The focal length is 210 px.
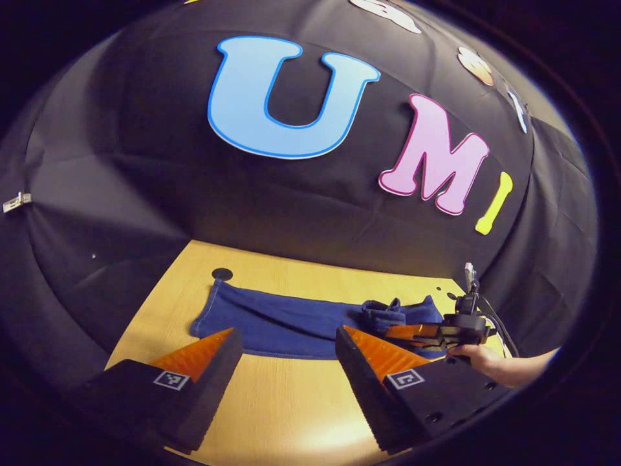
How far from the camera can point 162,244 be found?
47.2 centimetres

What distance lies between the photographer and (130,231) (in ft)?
1.273

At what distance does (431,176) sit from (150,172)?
66.7 cm

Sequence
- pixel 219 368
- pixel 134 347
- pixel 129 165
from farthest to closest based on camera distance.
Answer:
pixel 129 165 → pixel 134 347 → pixel 219 368

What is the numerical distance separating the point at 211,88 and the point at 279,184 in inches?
10.78

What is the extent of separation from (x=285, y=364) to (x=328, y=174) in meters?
0.430

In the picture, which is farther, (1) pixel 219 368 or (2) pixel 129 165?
(2) pixel 129 165

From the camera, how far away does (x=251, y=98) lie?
28.6 centimetres

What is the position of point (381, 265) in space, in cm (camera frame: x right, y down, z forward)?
(23.7, 11.8, 64.7)

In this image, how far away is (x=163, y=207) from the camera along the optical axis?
1.367 ft

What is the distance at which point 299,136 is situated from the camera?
35.1 centimetres

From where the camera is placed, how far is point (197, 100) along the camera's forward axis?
0.884 ft

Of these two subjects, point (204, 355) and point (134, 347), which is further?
point (134, 347)

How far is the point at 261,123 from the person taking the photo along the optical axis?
0.322 metres

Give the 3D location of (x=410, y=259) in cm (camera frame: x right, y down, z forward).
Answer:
(34.2, 10.0, 64.2)

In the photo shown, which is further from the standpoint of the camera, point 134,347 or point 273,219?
point 273,219

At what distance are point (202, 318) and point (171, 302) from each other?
0.085 metres

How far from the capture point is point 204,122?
0.304 meters

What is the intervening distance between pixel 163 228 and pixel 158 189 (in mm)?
131

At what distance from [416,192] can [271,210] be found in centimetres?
36.7

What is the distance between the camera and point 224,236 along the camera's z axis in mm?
525

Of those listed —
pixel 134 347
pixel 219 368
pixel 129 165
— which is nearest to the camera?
pixel 219 368

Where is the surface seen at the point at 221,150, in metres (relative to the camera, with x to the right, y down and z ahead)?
(-0.171, -0.188, 0.352)
